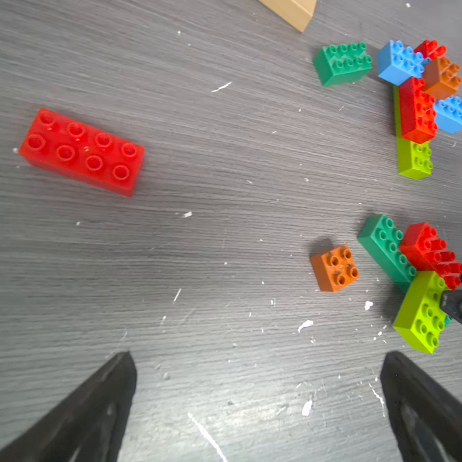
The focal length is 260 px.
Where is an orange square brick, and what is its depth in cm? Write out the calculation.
Position in the image: (335, 270)
Opposite edges: (315, 276), (354, 263)
Size in the image = sqrt((354 - 315)^2 + (276 - 263)^2) = 41 px
Real size: about 3.7 cm
Depth = focal length * real size / size in the image = 260 * 3.7 / 41 = 23.5 cm
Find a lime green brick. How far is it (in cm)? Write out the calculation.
Position in the image: (420, 320)
Opposite edges: (410, 346), (440, 276)
Size in the image = sqrt((440 - 410)^2 + (346 - 276)^2) = 76 px
Real size: about 6.9 cm
Depth = focal length * real size / size in the image = 260 * 6.9 / 76 = 23.6 cm
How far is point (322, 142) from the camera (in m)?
0.276
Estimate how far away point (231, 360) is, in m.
0.196
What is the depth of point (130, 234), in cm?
18.5
